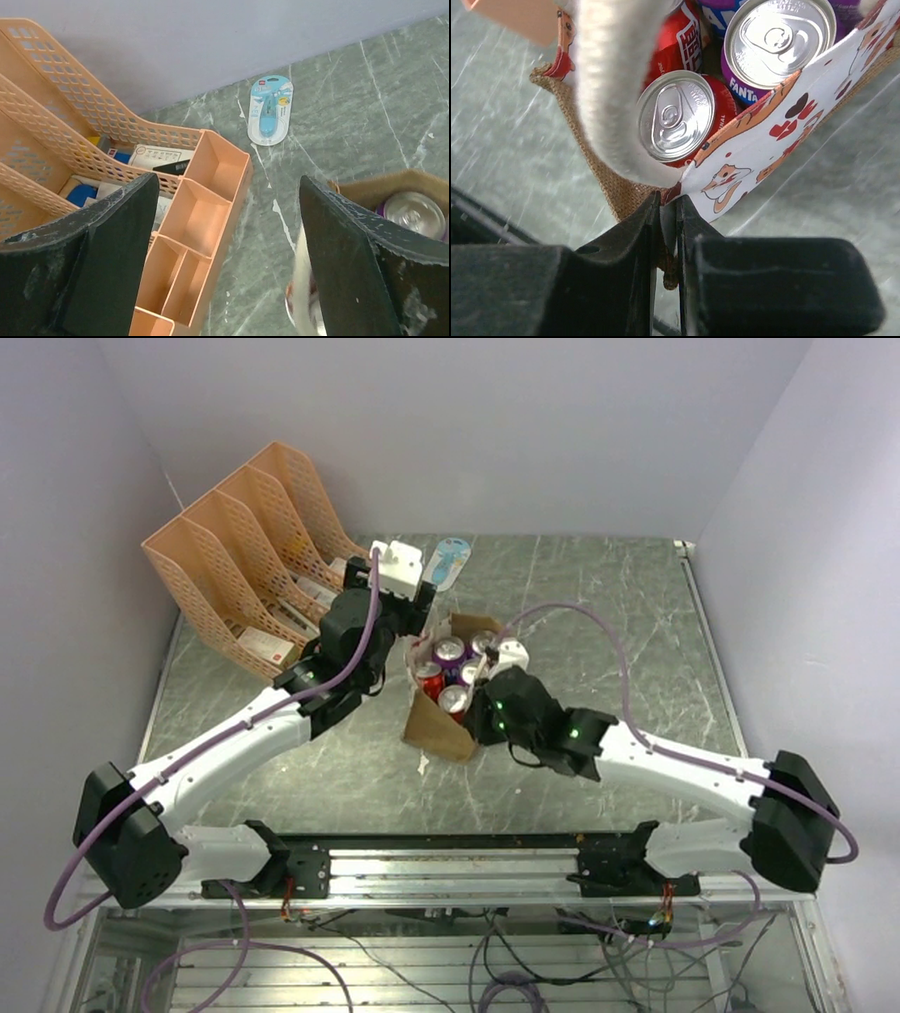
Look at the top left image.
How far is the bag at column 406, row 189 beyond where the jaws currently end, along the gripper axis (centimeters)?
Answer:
9.9
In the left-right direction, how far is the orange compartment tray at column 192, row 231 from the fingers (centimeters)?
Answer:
left: 5.7
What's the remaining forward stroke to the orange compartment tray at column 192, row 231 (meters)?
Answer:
0.109
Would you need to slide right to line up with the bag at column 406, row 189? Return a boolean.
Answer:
True
